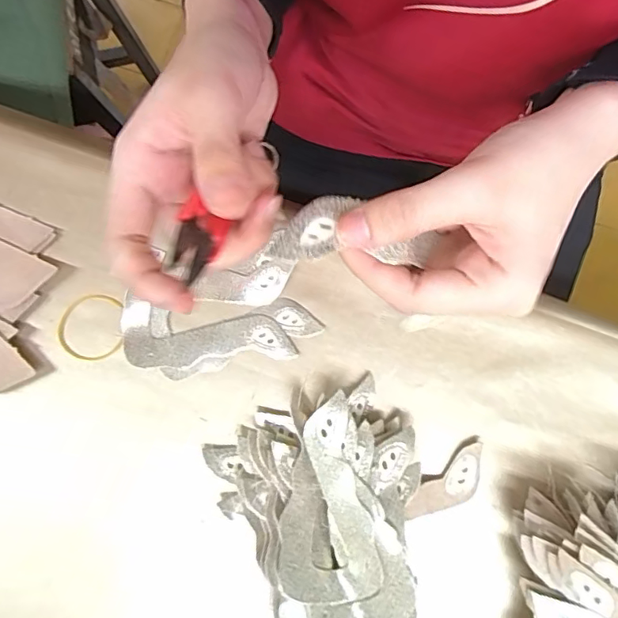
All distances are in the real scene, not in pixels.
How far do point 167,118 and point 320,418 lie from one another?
0.208 metres

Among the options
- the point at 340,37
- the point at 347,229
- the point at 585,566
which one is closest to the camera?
the point at 347,229

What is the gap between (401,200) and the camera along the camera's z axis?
0.189 metres

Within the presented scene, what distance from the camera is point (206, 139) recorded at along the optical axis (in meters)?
0.192

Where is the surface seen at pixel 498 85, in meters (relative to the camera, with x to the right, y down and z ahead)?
(0.125, -0.147, 0.316)

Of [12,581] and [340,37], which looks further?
[12,581]

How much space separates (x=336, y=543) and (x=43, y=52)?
0.590 meters

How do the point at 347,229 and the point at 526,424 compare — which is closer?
the point at 347,229

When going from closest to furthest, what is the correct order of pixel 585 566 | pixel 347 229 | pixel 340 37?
pixel 347 229 → pixel 585 566 → pixel 340 37

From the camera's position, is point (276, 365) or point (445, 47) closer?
point (445, 47)

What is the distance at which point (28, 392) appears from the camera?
1.266 ft

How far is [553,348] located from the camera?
365 mm

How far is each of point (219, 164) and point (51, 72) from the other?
0.539 metres

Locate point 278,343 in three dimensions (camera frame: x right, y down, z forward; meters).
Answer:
(-0.019, 0.021, 0.374)

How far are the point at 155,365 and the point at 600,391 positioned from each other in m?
0.306

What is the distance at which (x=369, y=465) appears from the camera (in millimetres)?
340

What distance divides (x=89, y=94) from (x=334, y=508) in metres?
0.650

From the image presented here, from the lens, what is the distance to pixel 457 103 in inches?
14.17

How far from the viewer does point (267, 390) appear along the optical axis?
374 mm

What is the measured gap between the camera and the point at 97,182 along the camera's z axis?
397 millimetres

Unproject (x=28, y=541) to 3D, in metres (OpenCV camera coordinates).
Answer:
(-0.174, 0.142, 0.378)

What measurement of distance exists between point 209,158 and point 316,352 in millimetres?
209

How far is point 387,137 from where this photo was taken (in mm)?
431
